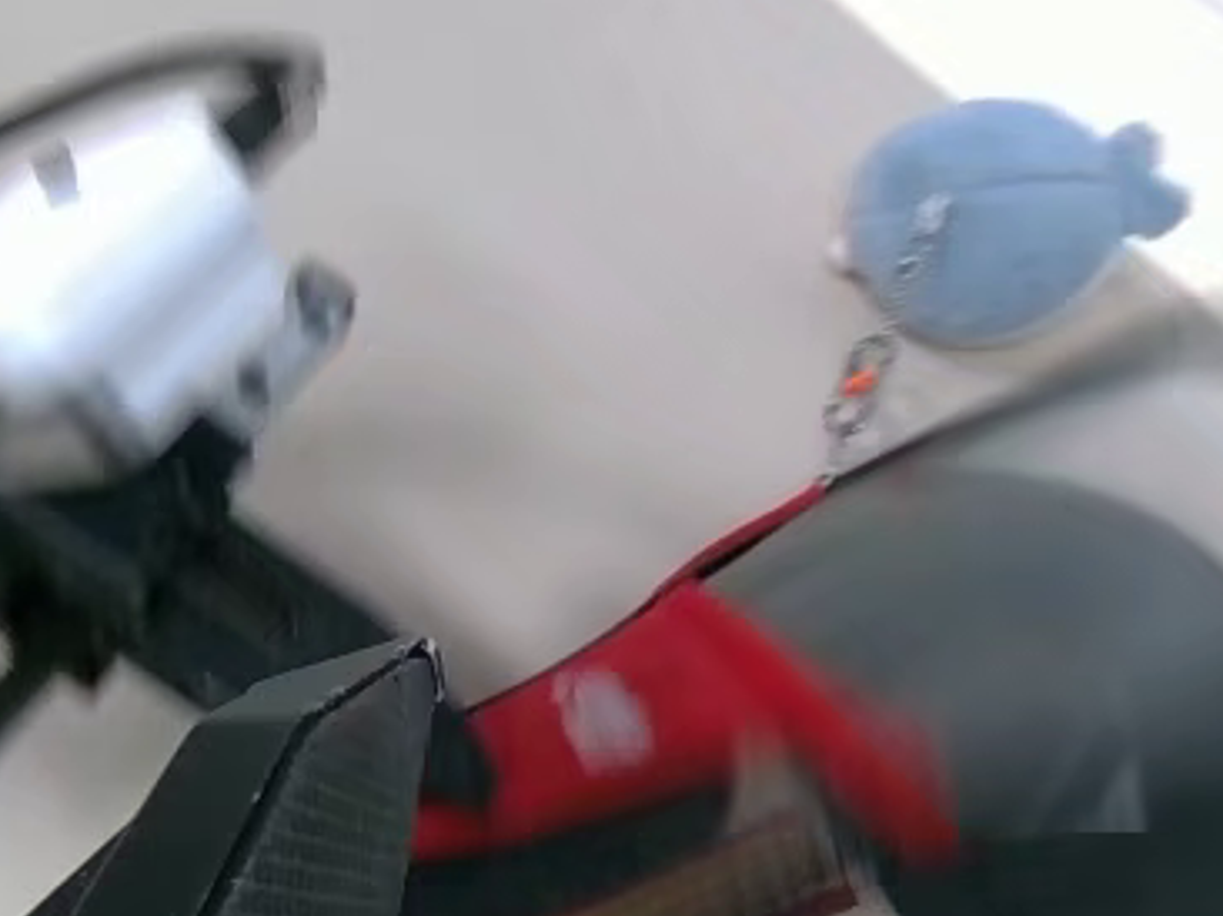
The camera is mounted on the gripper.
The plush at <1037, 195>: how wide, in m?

Looks like 0.085 metres.

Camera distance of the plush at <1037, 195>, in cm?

About 40.9 centimetres from the camera.

